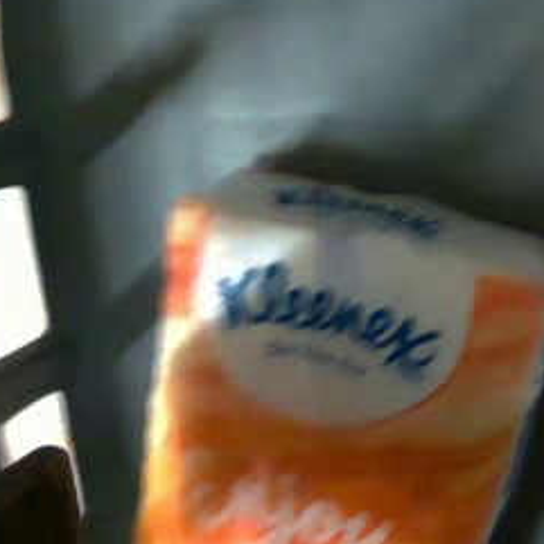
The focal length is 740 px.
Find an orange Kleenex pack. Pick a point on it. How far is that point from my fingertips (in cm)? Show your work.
Where the fingertips would meet: pixel (328, 491), depth ≈ 9.5 cm
Orange Kleenex pack: pixel (362, 308), depth ≈ 10.0 cm
Forward = object depth − fingertip depth = 10.0 − 9.5 = 0.5 cm
Right of the fingertips ≈ 0.4 cm
Down from the fingertips ≈ -2.3 cm
Total distance = √(forward² + right² + down²) = √(0.5² + 0.4² + (-2.3)²) = 2.4 cm
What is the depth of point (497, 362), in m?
0.100
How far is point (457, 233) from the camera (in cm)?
10.8
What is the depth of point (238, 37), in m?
0.124
